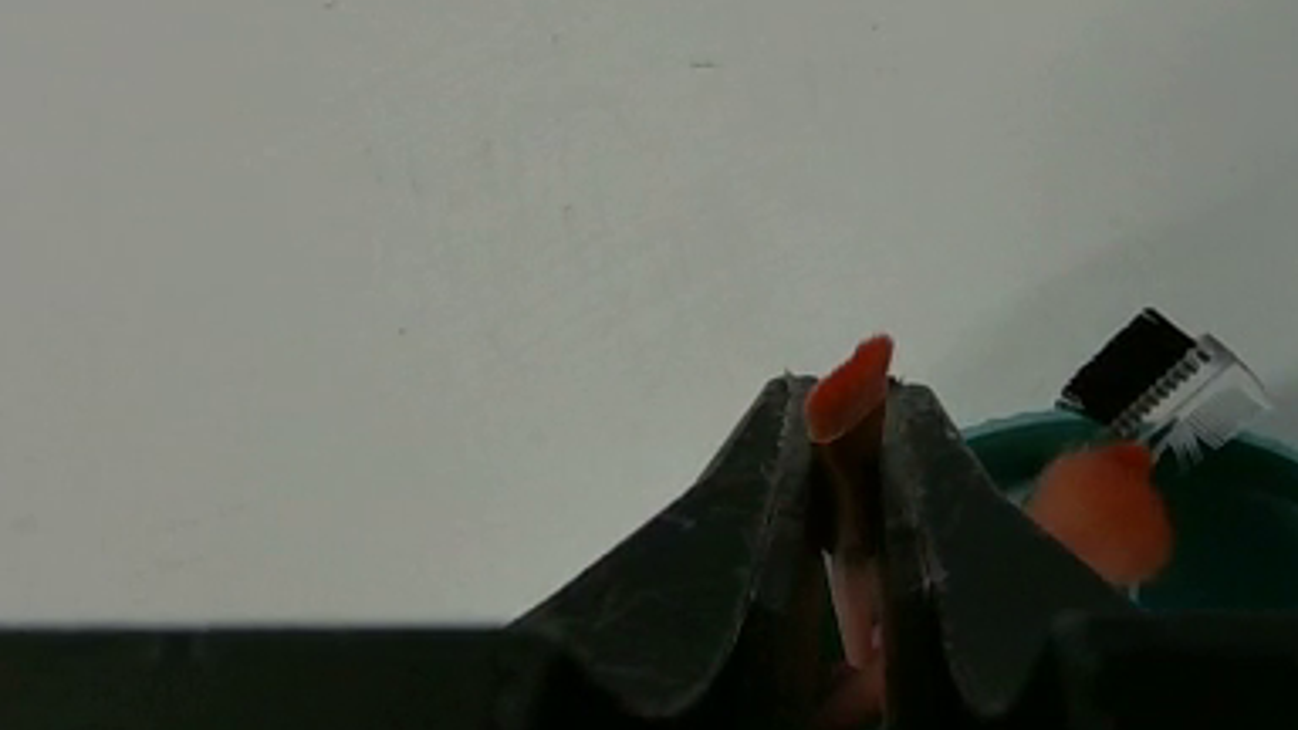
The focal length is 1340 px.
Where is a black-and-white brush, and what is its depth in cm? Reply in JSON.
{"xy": [1171, 390], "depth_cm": 20.5}
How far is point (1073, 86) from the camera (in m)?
0.330
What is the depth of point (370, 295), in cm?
36.4
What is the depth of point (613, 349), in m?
0.343
